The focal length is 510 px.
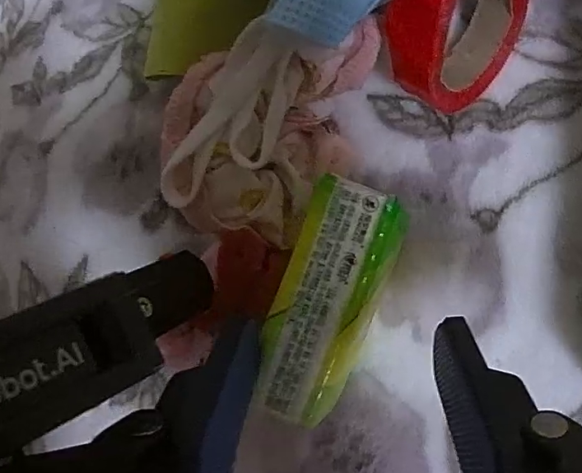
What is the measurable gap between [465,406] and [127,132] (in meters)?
0.181

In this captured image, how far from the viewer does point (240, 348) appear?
0.104 metres

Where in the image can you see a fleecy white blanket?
(414, 206)

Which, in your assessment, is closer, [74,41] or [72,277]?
[72,277]

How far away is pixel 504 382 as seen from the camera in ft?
0.289

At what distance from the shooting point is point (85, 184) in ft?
0.713

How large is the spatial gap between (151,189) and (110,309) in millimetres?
127

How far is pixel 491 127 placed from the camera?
0.515 feet

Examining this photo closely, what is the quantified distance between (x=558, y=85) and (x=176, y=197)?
0.133 m

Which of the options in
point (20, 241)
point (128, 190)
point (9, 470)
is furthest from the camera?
point (20, 241)

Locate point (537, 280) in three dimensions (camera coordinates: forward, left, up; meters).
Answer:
(0.145, -0.077, -0.015)

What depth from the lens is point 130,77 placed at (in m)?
0.218

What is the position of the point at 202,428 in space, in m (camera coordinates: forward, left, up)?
(0.079, 0.015, -0.032)

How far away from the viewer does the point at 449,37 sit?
166 mm

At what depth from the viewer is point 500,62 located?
0.155m

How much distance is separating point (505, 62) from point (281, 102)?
8.1 cm

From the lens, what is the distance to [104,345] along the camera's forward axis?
0.082m
